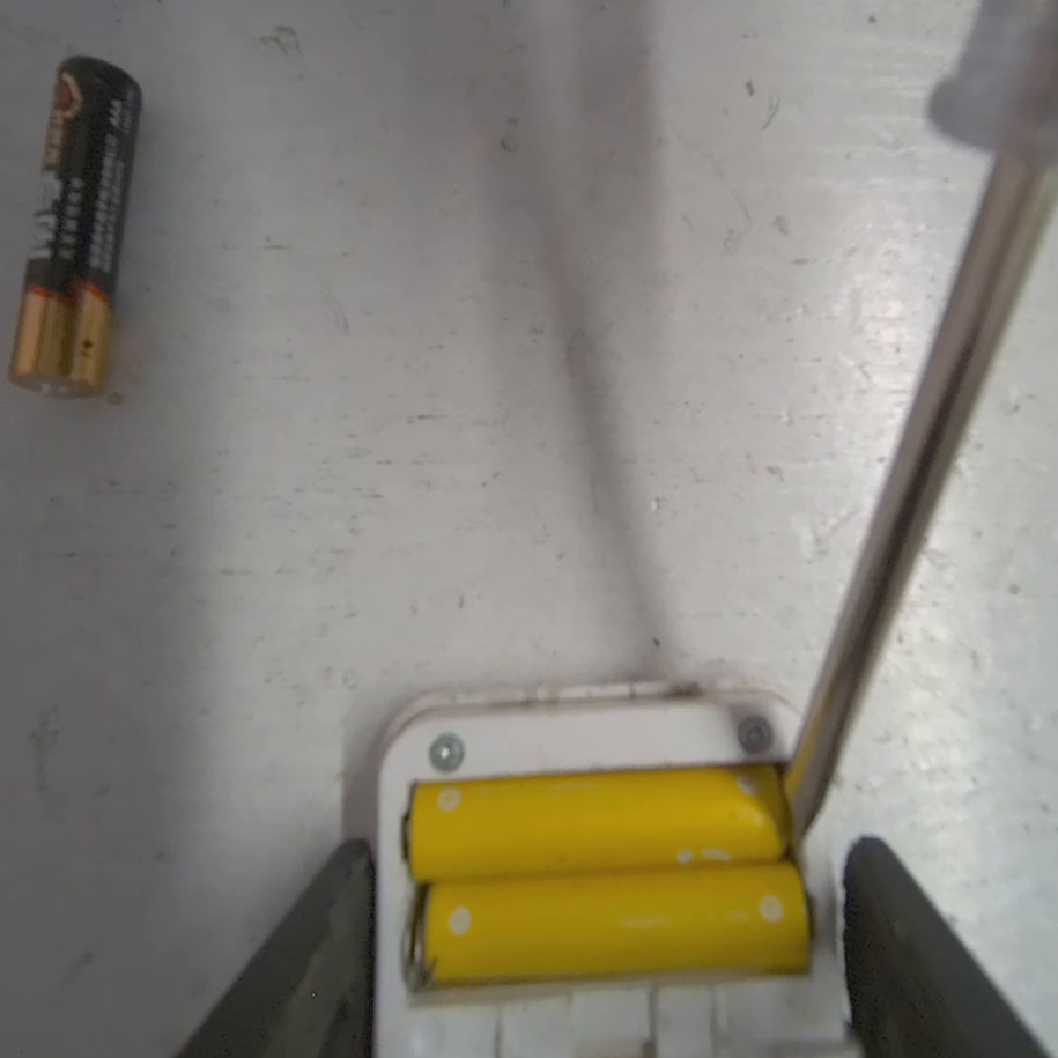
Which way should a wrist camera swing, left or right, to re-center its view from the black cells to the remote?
right
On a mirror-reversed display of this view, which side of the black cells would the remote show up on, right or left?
left
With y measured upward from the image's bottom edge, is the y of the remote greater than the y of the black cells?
no
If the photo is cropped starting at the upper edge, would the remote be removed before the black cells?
no
